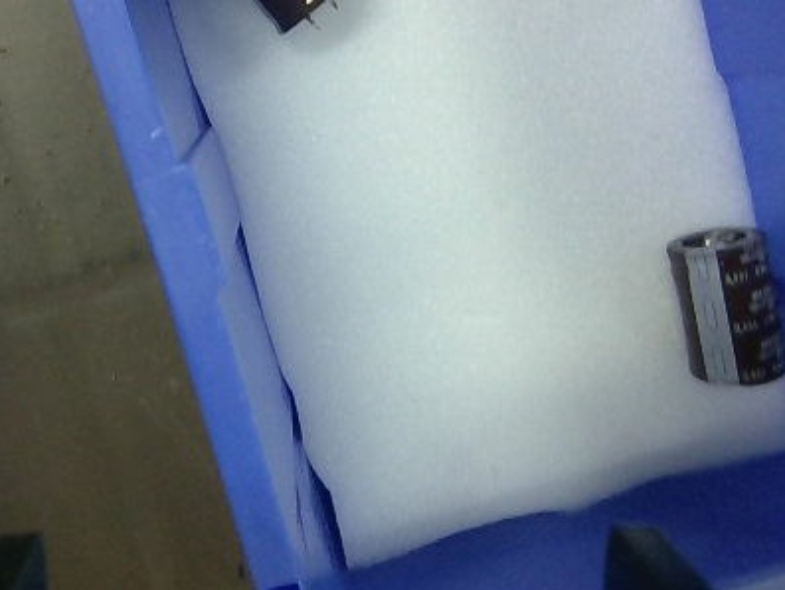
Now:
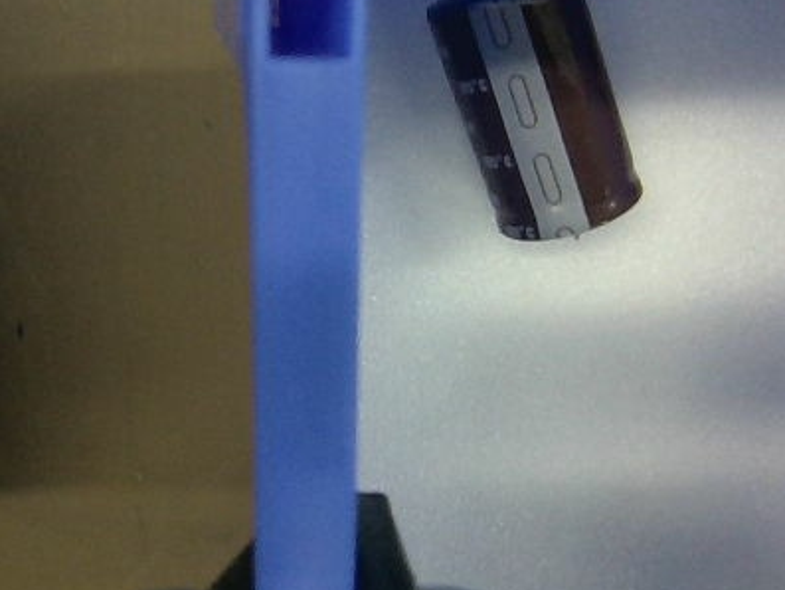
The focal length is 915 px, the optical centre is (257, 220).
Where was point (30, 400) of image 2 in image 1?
out of view
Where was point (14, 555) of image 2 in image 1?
out of view
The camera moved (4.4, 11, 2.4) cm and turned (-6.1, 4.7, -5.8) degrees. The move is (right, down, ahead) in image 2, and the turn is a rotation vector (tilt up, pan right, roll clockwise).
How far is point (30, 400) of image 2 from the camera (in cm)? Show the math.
In image 1: out of view, so can't triangulate
Depth by eye ~ 33.8 cm
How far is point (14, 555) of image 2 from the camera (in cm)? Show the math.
In image 1: out of view, so can't triangulate
Depth by eye ~ 35.6 cm
